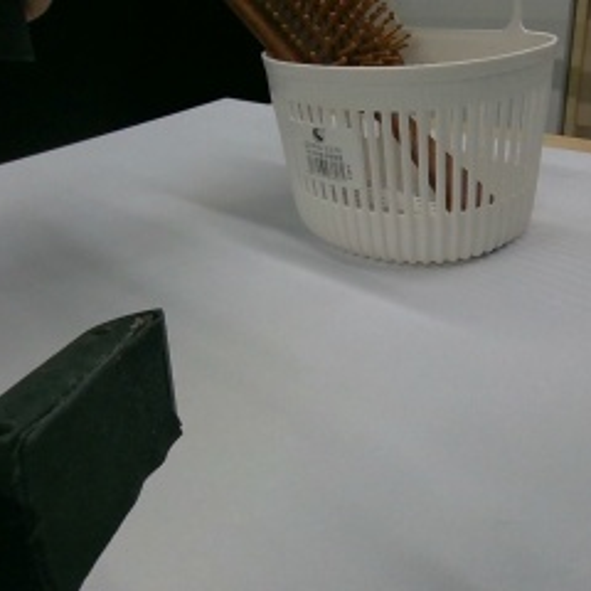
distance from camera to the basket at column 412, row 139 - 24.5 cm
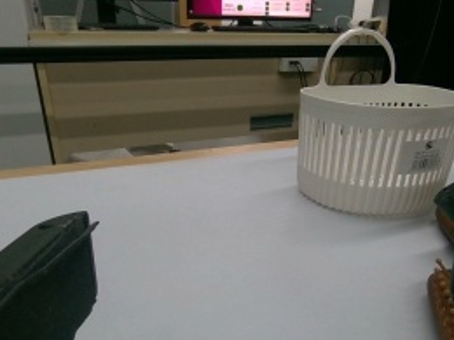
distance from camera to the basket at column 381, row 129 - 30.7 cm
